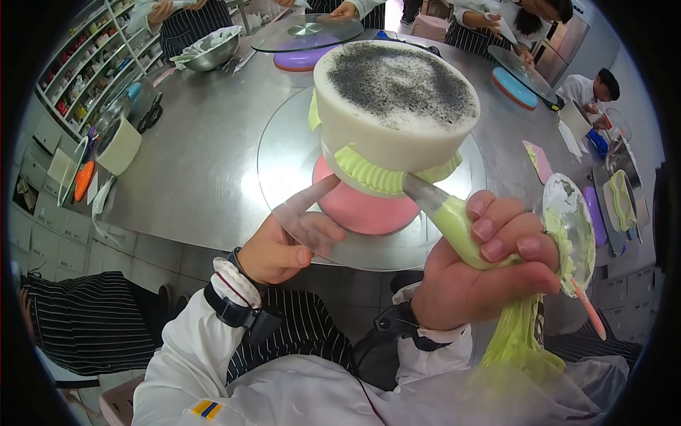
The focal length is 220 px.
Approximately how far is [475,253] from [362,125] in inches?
4.34

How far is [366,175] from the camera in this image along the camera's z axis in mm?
171

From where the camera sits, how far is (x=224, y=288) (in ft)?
0.771

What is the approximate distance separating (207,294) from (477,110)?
1.210ft

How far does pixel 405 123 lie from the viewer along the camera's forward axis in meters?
0.130

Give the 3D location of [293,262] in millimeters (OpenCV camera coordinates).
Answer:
(-44, 42, 204)

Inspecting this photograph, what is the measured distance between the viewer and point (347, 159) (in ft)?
0.555

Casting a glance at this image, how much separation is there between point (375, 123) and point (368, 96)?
2.8cm

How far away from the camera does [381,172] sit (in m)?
0.170

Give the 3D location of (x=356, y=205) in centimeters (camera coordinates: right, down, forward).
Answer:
(2.2, -1.6, 27.6)

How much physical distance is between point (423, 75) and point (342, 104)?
88mm

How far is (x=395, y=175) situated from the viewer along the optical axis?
0.169 metres

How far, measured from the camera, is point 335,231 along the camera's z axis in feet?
0.736

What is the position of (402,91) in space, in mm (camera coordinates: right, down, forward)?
(48, -97, 141)

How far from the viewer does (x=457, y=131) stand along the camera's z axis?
0.423 ft

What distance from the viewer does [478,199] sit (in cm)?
12.2
